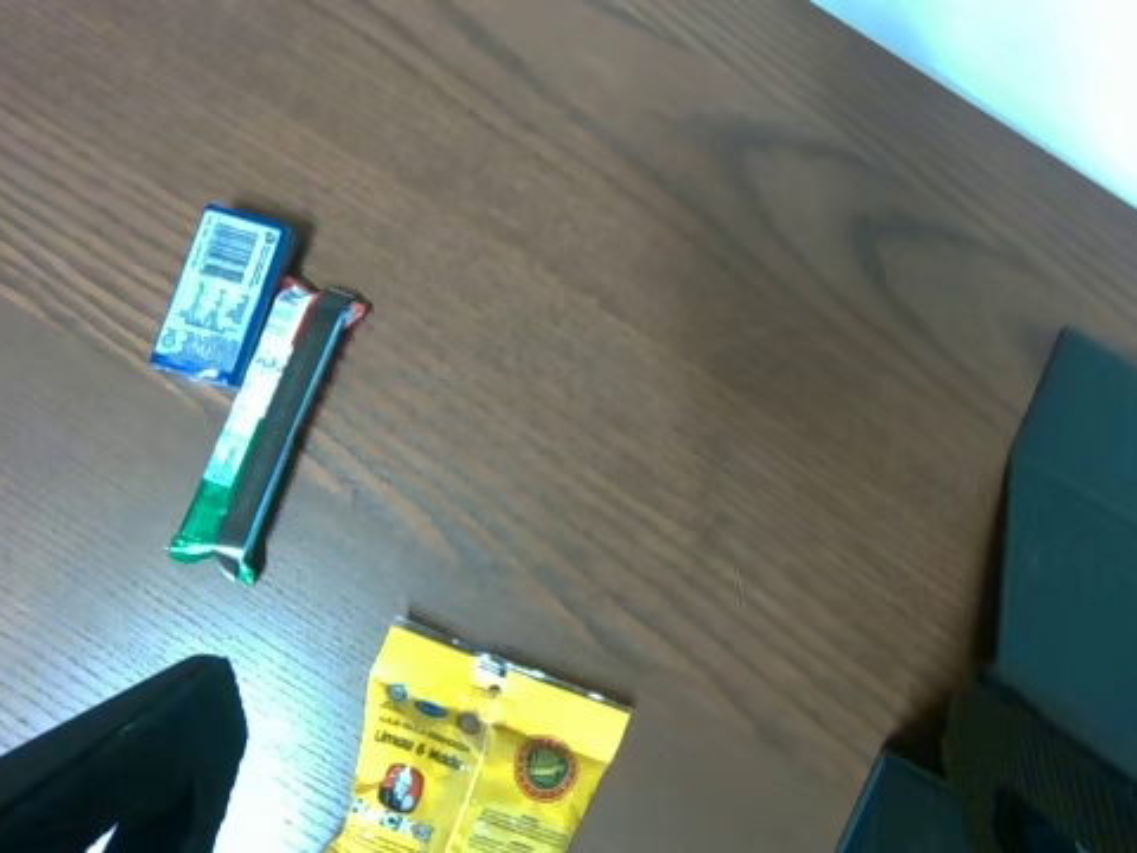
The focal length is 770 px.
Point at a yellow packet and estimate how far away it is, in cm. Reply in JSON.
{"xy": [491, 742], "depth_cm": 33.1}
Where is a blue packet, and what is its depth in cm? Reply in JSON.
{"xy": [242, 245], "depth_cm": 34.2}
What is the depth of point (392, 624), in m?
0.352
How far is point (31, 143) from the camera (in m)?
0.359
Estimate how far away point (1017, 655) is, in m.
0.332
